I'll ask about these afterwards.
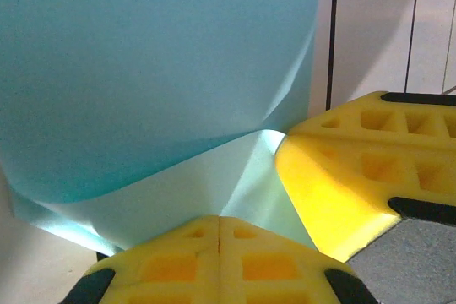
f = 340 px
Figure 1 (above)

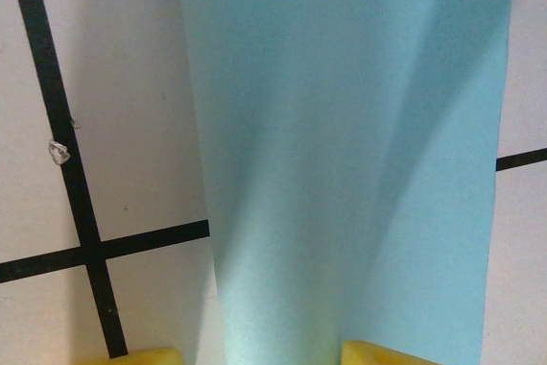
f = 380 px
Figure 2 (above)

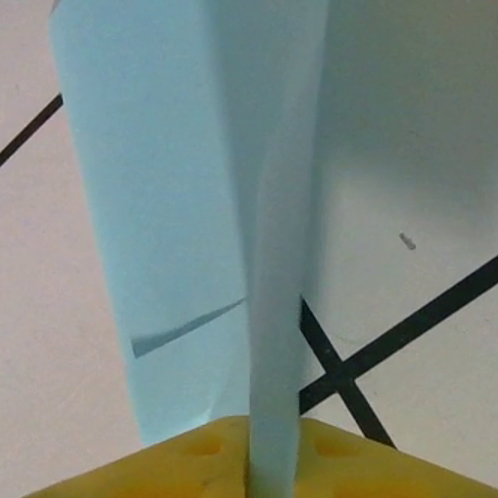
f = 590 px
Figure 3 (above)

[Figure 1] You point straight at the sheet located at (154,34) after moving 0.6 inches left and 2.2 inches up.
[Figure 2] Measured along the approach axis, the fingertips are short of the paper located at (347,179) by 0.8 inches.
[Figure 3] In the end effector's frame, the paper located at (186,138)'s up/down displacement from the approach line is 1.2 inches up.
